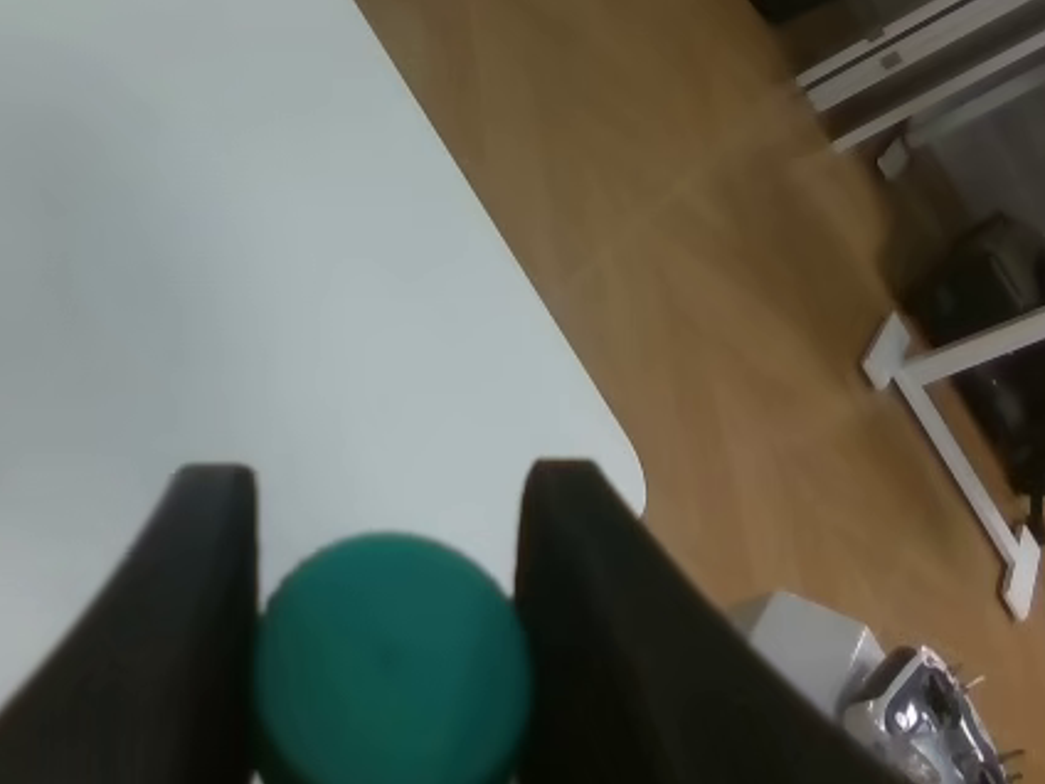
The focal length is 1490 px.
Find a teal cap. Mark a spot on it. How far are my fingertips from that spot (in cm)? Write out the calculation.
Where the fingertips would meet: at (387, 570), depth ≈ 12.4 cm
Teal cap: at (395, 679), depth ≈ 10.3 cm
Forward = object depth − fingertip depth = 10.3 − 12.4 = -2.1 cm
Right of the fingertips ≈ 0.0 cm
Down from the fingertips ≈ 0.2 cm
Total distance = √(forward² + right² + down²) = √((-2.1)² + 0.0² + 0.2²) = 2.1 cm
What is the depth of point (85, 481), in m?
0.45
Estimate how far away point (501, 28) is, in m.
1.84
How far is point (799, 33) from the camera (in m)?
2.73
